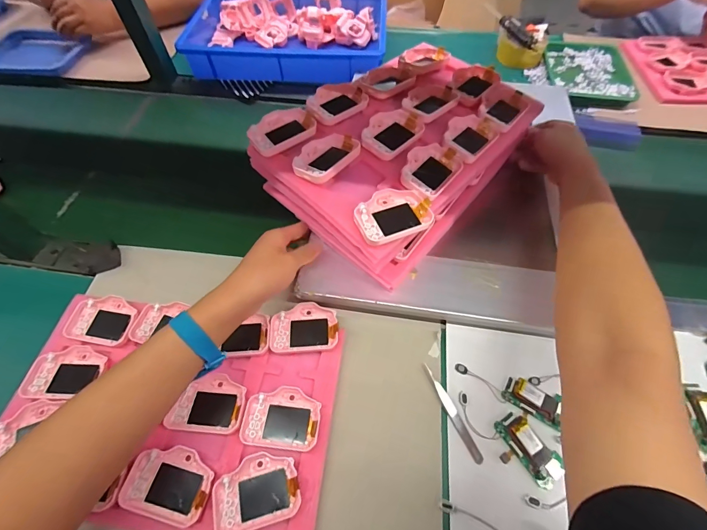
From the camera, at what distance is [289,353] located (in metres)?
0.442

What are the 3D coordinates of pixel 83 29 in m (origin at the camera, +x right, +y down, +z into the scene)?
(-0.598, -0.522, 0.752)

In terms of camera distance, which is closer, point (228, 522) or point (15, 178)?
point (228, 522)

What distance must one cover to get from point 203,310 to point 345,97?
0.349 metres

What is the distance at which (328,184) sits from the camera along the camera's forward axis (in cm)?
41.9

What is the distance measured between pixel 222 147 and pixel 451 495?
76.1 cm

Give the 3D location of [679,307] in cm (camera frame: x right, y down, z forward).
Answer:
(42.4, 5.3, 45.4)

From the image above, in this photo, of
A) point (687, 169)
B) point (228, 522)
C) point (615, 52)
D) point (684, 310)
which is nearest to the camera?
point (228, 522)

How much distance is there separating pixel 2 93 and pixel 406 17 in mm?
1348

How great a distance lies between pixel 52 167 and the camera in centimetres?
70.6

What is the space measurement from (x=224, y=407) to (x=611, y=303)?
1.413 ft

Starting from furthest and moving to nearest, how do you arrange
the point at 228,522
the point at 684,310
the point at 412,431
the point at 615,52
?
the point at 615,52, the point at 684,310, the point at 412,431, the point at 228,522

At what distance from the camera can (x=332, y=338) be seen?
0.443m

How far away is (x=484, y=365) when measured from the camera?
1.445ft

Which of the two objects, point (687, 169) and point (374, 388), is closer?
point (374, 388)

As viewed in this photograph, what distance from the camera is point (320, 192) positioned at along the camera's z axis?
0.401 meters

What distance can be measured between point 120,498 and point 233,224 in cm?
59.9

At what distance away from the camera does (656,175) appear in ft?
2.127

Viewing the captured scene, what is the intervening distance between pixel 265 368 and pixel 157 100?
0.626 meters

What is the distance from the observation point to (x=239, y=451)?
39.2 centimetres

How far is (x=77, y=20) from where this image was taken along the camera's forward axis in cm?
73.5

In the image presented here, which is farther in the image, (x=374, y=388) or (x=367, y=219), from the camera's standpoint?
(x=374, y=388)

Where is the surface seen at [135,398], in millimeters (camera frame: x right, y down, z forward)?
(-199, 120, 327)
